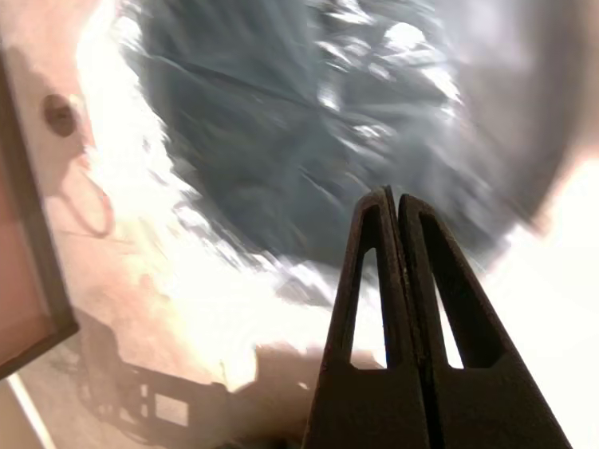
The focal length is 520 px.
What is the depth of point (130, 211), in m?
0.74
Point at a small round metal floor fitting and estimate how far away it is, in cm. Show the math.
Position in the image: (58, 113)
Opposite edges: (48, 96), (70, 134)
Size in the image = √((70 − 48)² + (134 − 96)²) = 44 px
True size ≈ 6.0 cm
Distance = focal length × true size ÷ size in the image = 520 × 6.0 ÷ 44 = 70.9 cm
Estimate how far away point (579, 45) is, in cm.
45.4
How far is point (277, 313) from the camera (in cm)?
70.0
